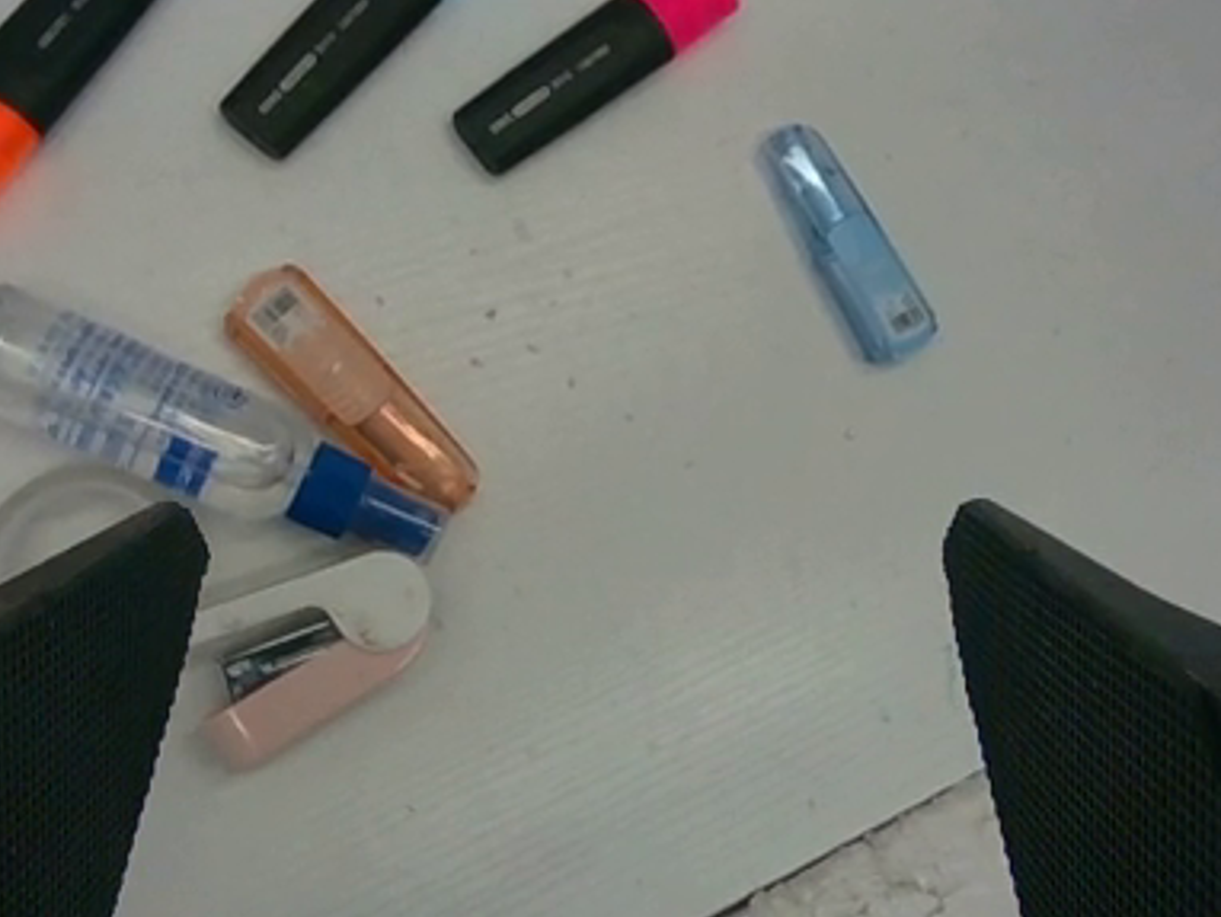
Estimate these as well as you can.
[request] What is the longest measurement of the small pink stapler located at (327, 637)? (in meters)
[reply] 0.055 meters.
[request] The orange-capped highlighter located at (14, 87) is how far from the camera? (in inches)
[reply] 13.0 inches.
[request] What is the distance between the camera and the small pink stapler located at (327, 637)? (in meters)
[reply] 0.321 meters.
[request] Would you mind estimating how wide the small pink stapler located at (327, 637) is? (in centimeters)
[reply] 3.7 centimeters.
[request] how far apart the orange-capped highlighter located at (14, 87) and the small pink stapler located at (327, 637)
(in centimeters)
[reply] 16.8 centimeters.
